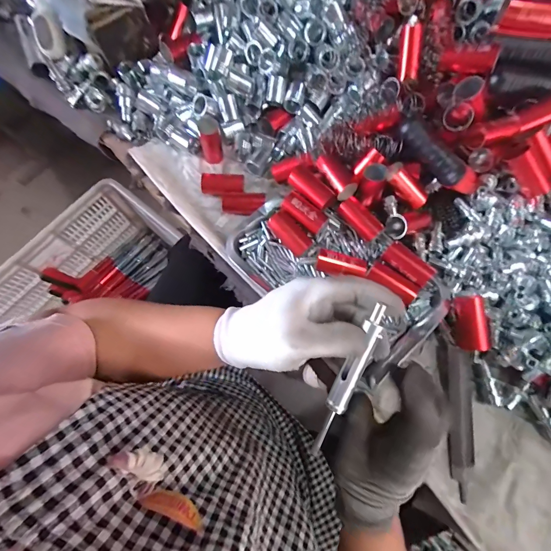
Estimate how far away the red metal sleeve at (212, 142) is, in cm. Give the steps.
Edges: (207, 115), (214, 164)
Actual span ~ 7.3 cm
Span in the image = sqrt((214 - 207)**2 + (164 - 115)**2) = 49 px
Focal length ~ 300 px
Distance from the camera = focal length * actual span / span in the image = 300 * 7.3 / 49 = 44.7 cm
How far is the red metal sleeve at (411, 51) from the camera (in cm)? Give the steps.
Edges: (409, 23), (403, 81)
Actual span ~ 7.7 cm
Span in the image = sqrt((409 - 403)**2 + (81 - 23)**2) = 58 px
Distance from the camera = focal length * actual span / span in the image = 300 * 7.7 / 58 = 39.8 cm
